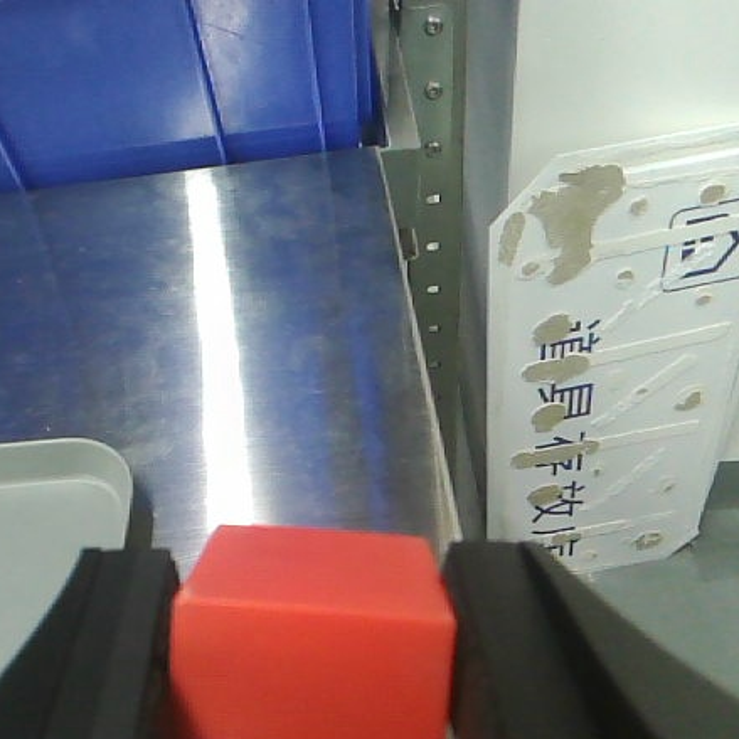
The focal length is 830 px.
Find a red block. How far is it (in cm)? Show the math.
Position in the image: (310, 623)
Opposite edges: (172, 666), (451, 666)
Apparent size = 451 - 172 = 279 px
Real size: about 3.3 cm
Distance = focal length * real size / apparent size = 830 * 3.3 / 279 = 9.8 cm
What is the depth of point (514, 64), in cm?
70.2
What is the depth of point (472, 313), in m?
0.931
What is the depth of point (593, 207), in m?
0.793
